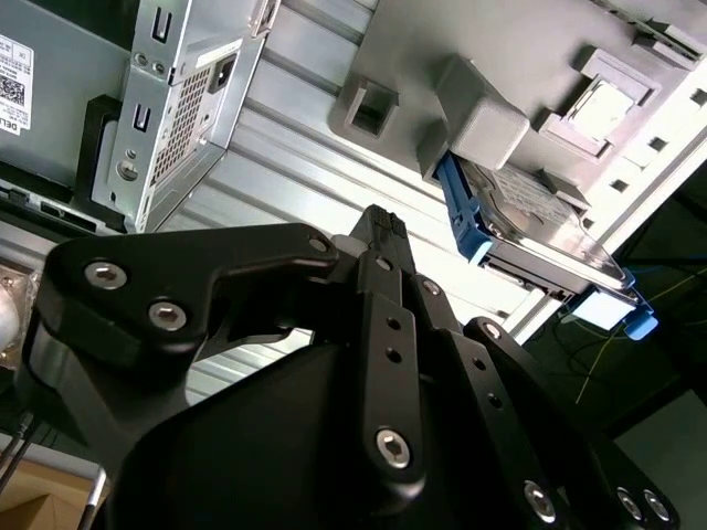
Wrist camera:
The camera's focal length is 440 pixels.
please estimate depth for the spot at pixel (97, 419)
[m] Just the number.
=> 0.066
Where in the image can you see the disk?
=> (541, 215)
